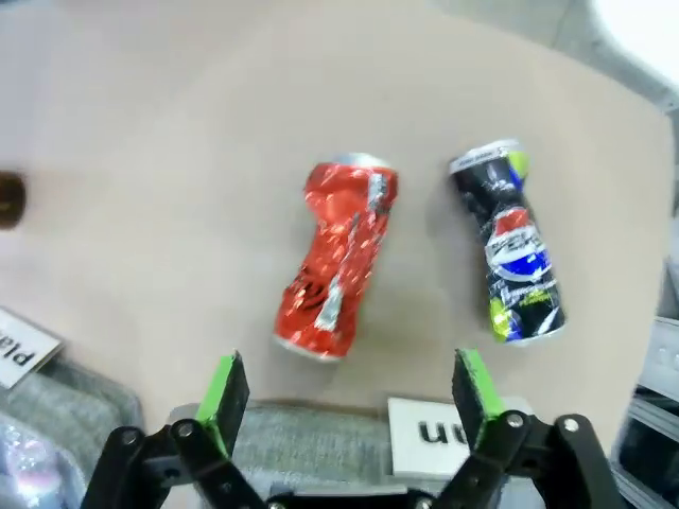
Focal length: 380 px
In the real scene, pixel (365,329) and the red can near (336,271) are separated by 6 cm, point to point.
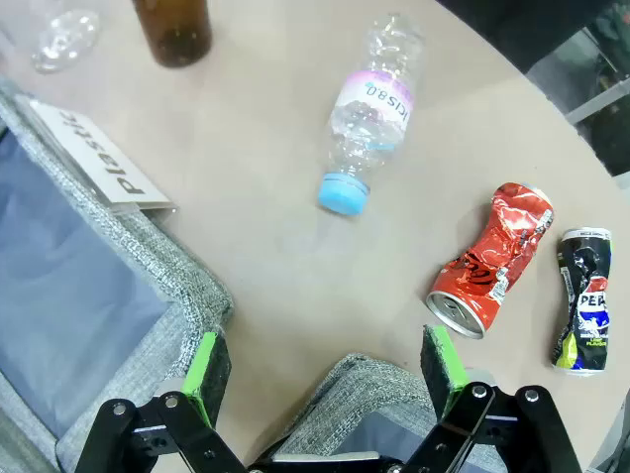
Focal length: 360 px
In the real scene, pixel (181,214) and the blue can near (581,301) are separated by 34 cm, point to point.
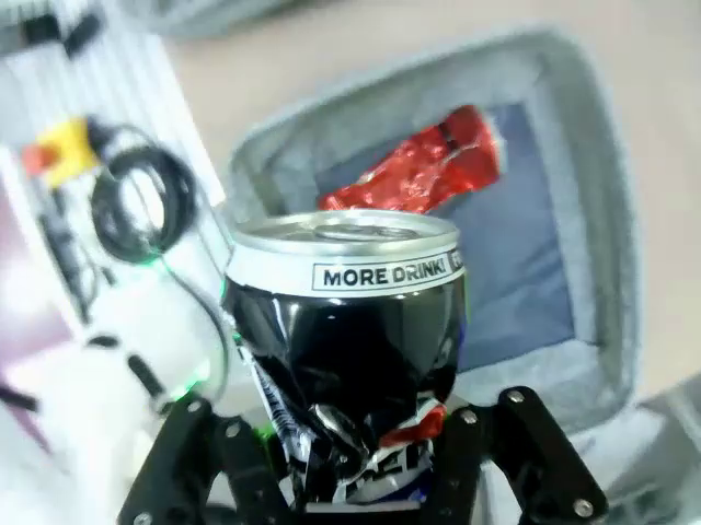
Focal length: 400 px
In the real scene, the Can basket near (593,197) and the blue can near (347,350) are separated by 24 cm, point to point.
